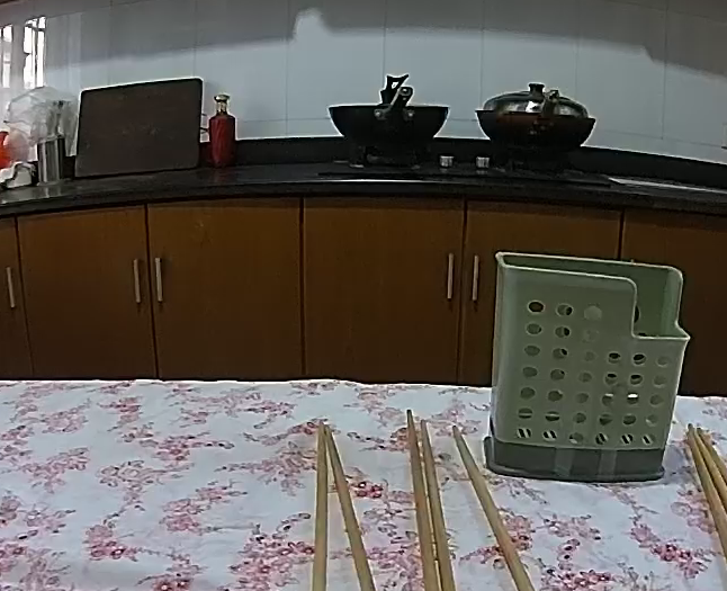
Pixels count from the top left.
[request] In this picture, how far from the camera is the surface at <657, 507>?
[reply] 40.8 centimeters
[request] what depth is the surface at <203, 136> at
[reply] 213.5 centimeters
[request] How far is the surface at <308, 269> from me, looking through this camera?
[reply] 165.3 centimeters
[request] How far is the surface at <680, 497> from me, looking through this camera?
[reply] 42.0 centimeters
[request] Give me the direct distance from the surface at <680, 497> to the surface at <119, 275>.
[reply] 151.0 centimeters
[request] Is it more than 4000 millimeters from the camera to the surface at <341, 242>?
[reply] No
